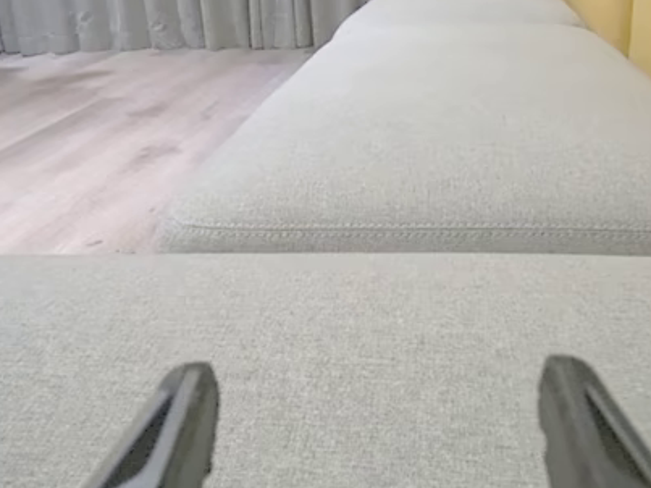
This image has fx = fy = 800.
closest between point (152, 141) and point (608, 212) ... Point (608, 212).
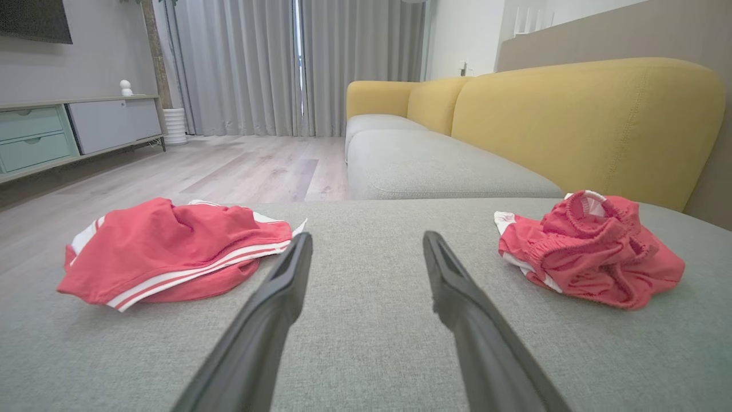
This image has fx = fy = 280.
closest between the sofa at (572, 125) and point (252, 194) ... The sofa at (572, 125).
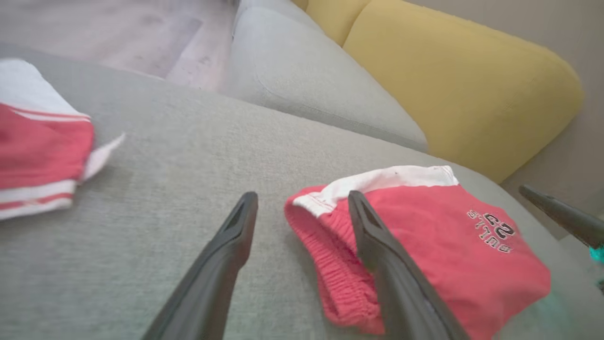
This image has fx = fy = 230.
closest between the grey cushion at (307, 80) and the yellow cushion at (462, 80) ... The grey cushion.
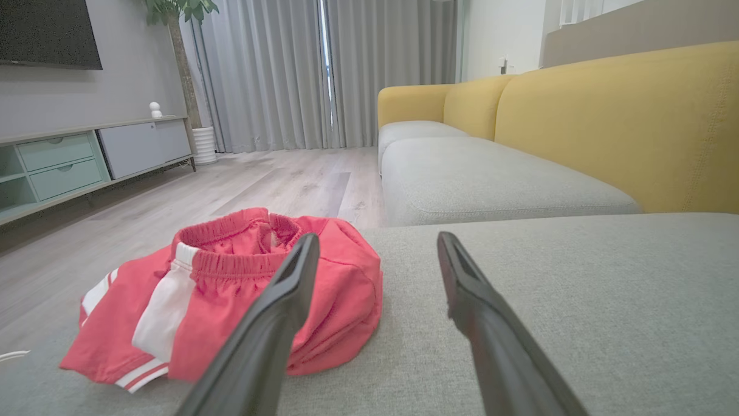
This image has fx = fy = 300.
closest between the TV cabinet at (61, 163) and the garment at (243, 295) ... The garment.
